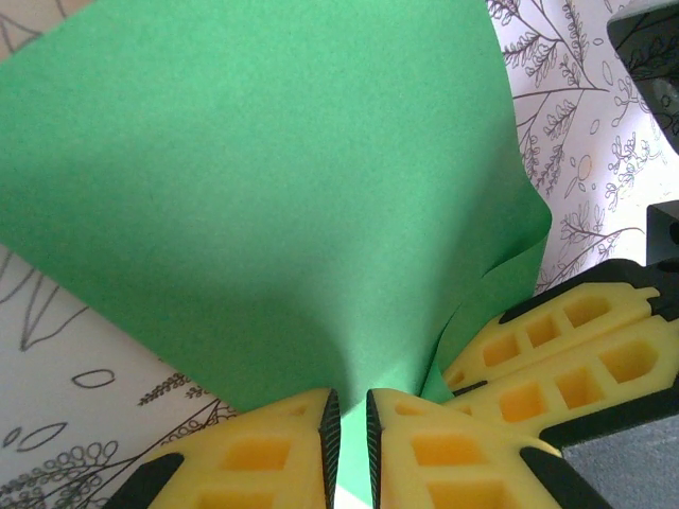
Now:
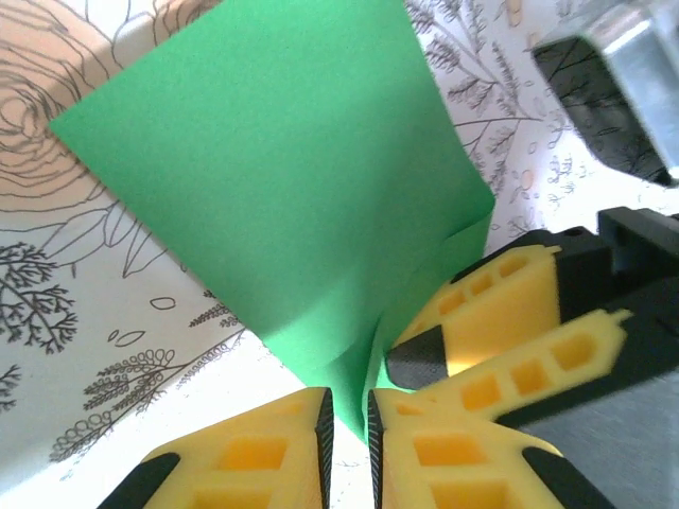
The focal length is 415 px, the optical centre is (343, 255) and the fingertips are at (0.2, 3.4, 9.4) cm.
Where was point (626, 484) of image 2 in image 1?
out of view
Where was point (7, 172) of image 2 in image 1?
out of view
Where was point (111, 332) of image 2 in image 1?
[9, 432]
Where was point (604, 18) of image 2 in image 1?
out of view
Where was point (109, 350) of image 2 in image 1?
[7, 459]
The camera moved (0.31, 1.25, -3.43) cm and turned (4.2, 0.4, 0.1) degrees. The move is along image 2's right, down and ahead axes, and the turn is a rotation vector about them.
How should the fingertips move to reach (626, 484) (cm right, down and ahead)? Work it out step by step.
Match in image 1: out of view, so can't triangulate
Estimated depth ~ 8.7 cm
Right of the camera = (x - centre x) * depth / focal length = (626 - 343) * 8.7 / 415 = 5.9 cm
Down from the camera = (y - centre y) * depth / focal length = (484 - 255) * 8.7 / 415 = 4.8 cm
Offset = (right, down, depth) - fingertips = (5.9, 4.8, 8.7) - (0.2, 3.4, 9.4) = (5.7, 1.4, -0.7) cm
Between the fingers? no
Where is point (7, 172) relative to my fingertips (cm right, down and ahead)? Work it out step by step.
Match in image 1: out of view, so can't triangulate
Estimated depth ~ 7.5 cm
Right of the camera = (x - centre x) * depth / focal length = (7 - 343) * 7.5 / 415 = -6.1 cm
Down from the camera = (y - centre y) * depth / focal length = (172 - 255) * 7.5 / 415 = -1.5 cm
Offset = (right, down, depth) - fingertips = (-6.1, -1.5, 7.5) - (0.2, 3.4, 9.4) = (-6.3, -4.9, -1.9) cm
Between the fingers? no
